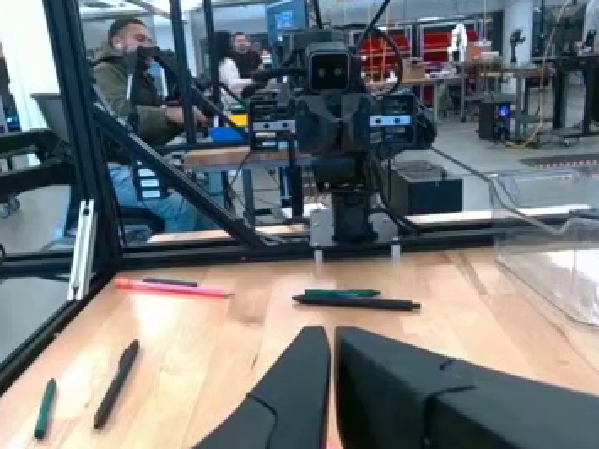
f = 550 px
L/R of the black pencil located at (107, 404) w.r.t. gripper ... left
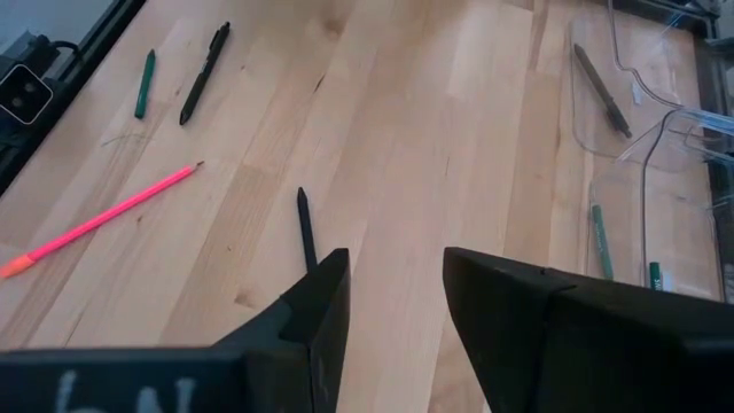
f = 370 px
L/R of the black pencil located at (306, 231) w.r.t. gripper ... left
